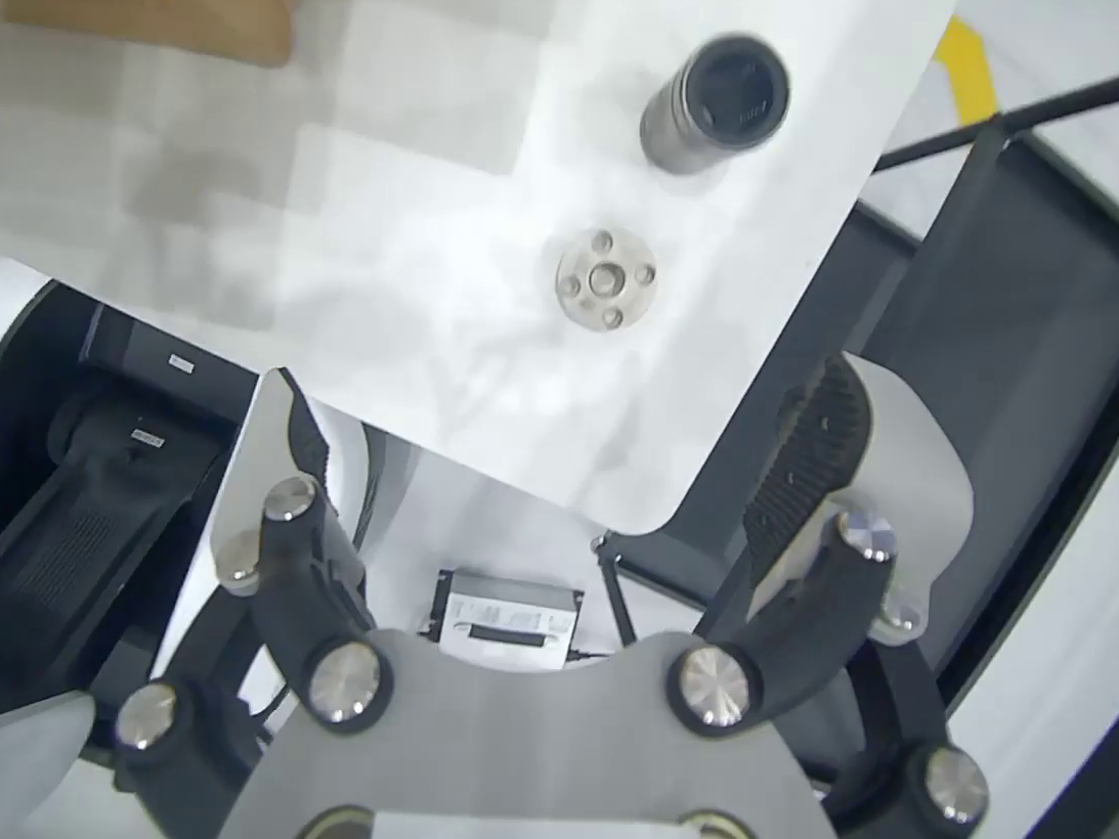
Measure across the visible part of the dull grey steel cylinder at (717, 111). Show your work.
Physical size ≈ 4.7 cm
Edge pixels: (678, 72), (754, 148)
Size in the image = √((754 - 678)² + (148 - 72)²) = 107 px
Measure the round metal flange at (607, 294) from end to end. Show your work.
Physical size ≈ 5.8 cm
Edge pixels: (607, 229), (607, 330)
Size in the image = 330 - 229 = 101 px
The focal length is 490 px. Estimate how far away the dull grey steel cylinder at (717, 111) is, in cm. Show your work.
Distance = focal length · physical size / size in the image = 490 · 4.7 / 107 = 21.5 cm
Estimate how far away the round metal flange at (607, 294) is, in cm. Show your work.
Distance = focal length · physical size / size in the image = 490 · 5.8 / 101 = 28.1 cm
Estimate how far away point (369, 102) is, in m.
0.267
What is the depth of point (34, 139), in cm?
25.8
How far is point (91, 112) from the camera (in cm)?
25.7
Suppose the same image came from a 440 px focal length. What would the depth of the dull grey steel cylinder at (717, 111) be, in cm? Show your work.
Distance = focal length · physical size / size in the image = 440 · 4.7 / 107 = 19.3 cm
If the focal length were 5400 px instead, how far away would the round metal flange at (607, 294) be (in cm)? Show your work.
Distance = focal length · physical size / size in the image = 5400 · 5.8 / 101 = 310.1 cm
